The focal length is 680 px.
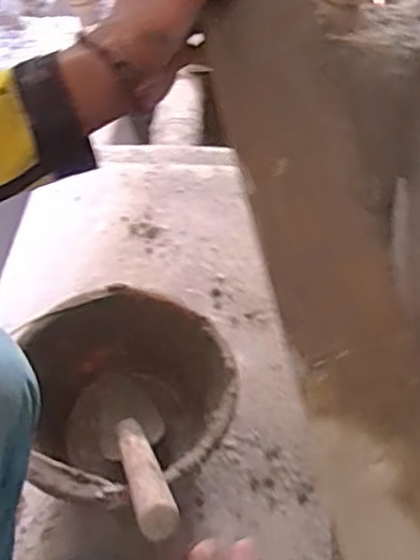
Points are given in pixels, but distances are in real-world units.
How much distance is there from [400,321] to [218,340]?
396 millimetres

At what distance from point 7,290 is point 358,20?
887 mm

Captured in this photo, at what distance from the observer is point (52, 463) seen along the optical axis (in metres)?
0.716

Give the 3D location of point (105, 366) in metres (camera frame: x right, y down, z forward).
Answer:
(-0.133, 0.105, 0.914)

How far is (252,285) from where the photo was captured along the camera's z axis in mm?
1008

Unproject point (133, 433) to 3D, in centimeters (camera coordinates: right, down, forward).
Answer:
(-7.7, 15.2, 74.2)

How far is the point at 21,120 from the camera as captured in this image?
1.256ft

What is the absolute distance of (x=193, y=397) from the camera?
915mm

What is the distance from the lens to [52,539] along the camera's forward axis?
86.1 centimetres

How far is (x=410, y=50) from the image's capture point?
1350 mm

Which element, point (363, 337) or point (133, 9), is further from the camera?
point (363, 337)

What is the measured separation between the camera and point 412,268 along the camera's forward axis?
4.006 ft

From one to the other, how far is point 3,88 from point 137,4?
0.091 m

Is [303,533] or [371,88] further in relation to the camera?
[371,88]

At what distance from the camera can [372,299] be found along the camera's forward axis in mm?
416

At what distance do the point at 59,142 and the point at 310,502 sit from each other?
59.8cm

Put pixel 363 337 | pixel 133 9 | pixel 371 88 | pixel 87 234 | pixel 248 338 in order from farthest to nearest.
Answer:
pixel 371 88 > pixel 87 234 > pixel 248 338 > pixel 363 337 > pixel 133 9

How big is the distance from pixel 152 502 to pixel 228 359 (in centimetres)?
20.1

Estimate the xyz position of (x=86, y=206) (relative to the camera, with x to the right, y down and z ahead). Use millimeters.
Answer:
(-201, -123, 1115)

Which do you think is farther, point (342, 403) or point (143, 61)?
point (342, 403)

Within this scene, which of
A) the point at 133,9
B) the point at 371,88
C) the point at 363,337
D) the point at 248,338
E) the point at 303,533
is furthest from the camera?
the point at 371,88

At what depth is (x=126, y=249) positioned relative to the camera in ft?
3.503

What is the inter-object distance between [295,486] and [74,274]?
0.443 metres
